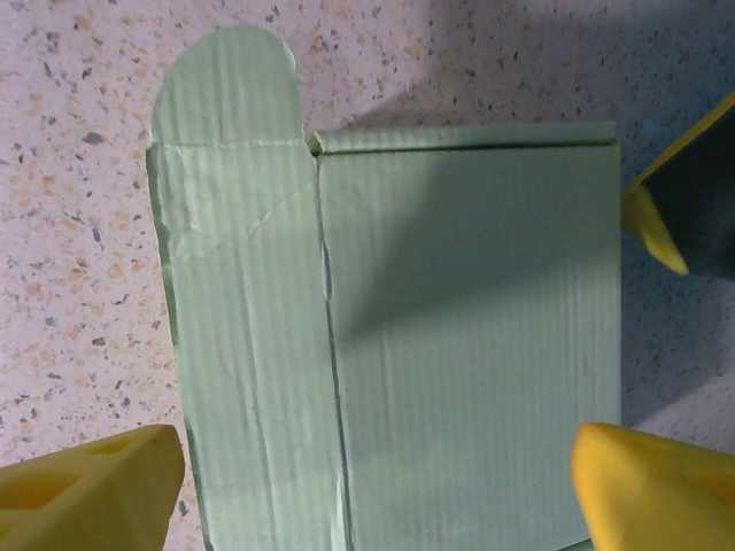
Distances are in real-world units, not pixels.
| direct distance point (x=464, y=198)–point (x=322, y=470) | 0.086 meters |
| lens-to-point (x=565, y=473) distance | 0.153 meters |
| point (x=322, y=470) camera range | 0.125 meters |
| distance from point (x=419, y=118) to point (x=450, y=375) | 0.094 meters |
| point (x=617, y=270)–point (x=565, y=473) distance | 0.071 meters |
| distance from camera to point (x=617, y=270) | 0.150 meters |
| point (x=569, y=318) camera range | 0.146 meters |
| depth at point (x=419, y=118) | 0.167 meters |
